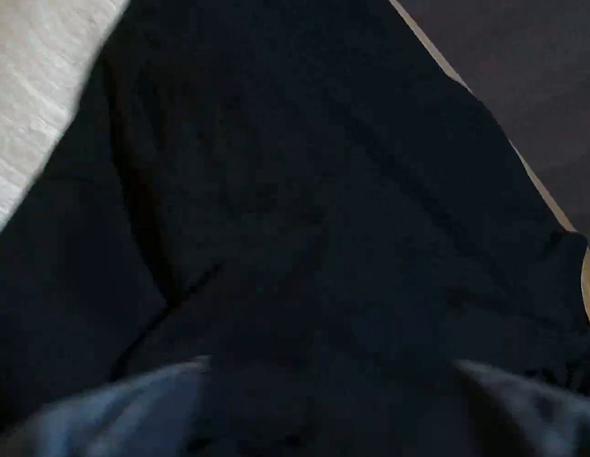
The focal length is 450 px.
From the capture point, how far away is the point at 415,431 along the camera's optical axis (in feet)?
0.63

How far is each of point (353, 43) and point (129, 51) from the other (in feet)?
0.52

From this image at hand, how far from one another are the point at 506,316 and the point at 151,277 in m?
0.26

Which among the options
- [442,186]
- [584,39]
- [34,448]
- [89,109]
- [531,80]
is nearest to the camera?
[34,448]

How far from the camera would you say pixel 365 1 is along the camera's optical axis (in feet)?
1.03

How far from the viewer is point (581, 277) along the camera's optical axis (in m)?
0.49

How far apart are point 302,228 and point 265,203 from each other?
21 mm

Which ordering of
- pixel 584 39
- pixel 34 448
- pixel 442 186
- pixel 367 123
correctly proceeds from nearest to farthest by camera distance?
1. pixel 34 448
2. pixel 367 123
3. pixel 442 186
4. pixel 584 39

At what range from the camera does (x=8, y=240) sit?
0.12 meters

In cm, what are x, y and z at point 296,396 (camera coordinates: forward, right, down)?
(16.6, 0.0, 6.4)

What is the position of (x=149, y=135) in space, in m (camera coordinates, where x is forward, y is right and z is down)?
(0.165, -0.053, -0.034)

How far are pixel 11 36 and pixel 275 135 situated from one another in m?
0.11

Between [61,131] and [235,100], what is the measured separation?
0.08m

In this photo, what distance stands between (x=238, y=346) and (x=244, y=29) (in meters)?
0.15

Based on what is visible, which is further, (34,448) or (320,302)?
(320,302)

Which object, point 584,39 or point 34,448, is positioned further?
point 584,39

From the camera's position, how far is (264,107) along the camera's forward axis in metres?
0.21

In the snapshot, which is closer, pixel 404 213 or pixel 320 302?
pixel 320 302

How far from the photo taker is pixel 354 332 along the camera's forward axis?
0.647ft

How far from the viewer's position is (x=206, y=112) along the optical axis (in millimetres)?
187

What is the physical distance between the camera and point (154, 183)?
160 mm

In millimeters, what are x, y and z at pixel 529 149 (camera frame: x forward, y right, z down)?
(1057, 582, -202)

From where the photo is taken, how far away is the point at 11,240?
0.12 m
